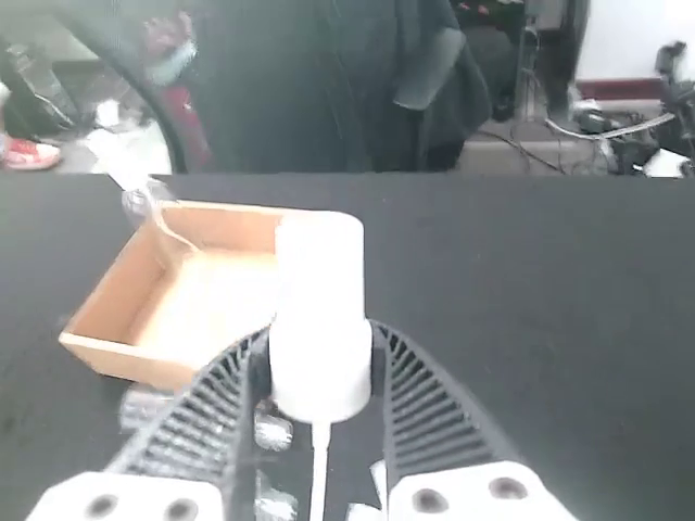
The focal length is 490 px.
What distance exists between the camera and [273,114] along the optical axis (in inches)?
26.94

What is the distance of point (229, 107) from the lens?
70.7 cm

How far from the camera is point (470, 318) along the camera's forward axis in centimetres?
35.0

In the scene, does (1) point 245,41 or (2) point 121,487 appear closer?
(2) point 121,487

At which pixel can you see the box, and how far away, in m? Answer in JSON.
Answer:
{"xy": [121, 315], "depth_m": 0.383}

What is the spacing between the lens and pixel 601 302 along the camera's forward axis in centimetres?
34.0

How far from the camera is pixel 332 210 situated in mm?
444

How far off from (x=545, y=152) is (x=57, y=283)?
1.166 metres

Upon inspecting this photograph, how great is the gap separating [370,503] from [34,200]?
476mm

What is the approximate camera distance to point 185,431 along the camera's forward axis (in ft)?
0.288

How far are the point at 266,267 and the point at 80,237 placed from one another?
20.8cm

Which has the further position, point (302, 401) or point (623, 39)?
point (623, 39)

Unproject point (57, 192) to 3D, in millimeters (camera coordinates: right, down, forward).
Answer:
(-308, -68, 537)

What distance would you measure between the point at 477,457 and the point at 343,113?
61.3cm

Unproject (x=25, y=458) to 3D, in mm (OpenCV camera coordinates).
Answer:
(-219, 142, 341)

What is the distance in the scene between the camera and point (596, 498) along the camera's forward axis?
26.7 centimetres

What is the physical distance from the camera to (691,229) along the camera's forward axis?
365 millimetres

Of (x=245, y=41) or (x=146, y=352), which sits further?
(x=245, y=41)
